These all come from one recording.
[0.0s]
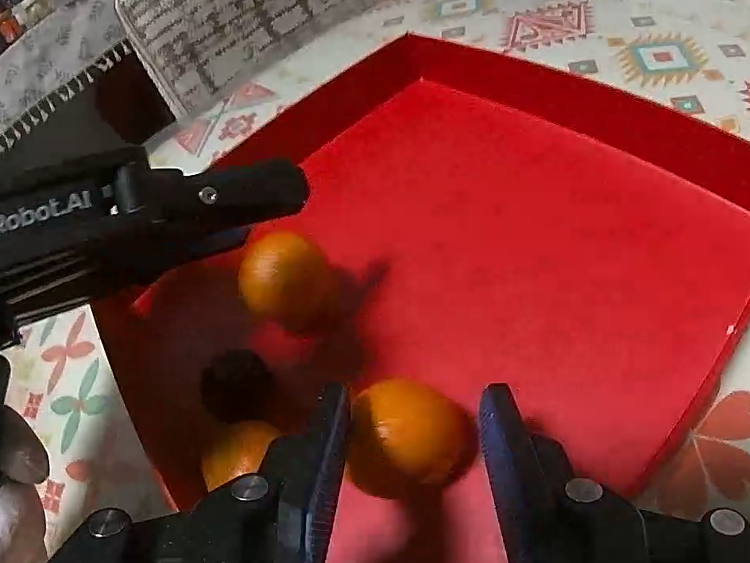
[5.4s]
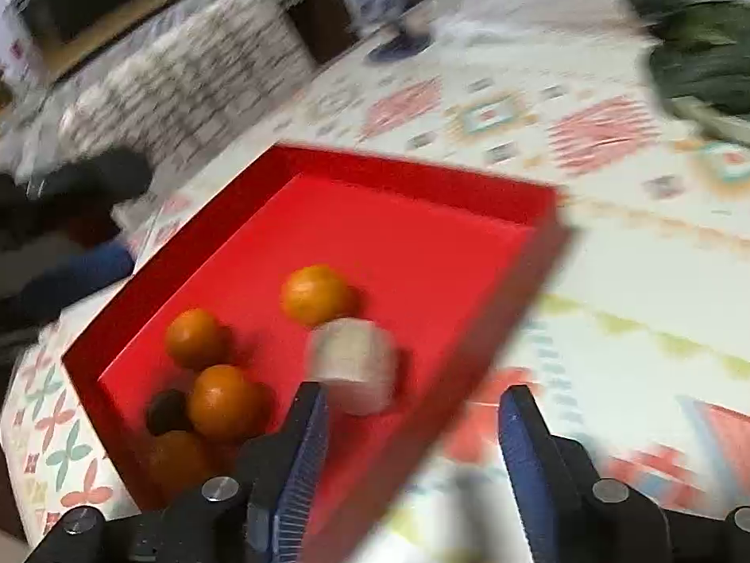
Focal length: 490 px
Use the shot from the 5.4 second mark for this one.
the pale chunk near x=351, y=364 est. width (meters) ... 0.040
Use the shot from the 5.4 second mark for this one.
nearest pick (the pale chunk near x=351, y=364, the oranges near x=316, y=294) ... pale chunk
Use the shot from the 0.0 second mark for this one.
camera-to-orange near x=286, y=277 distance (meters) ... 0.178
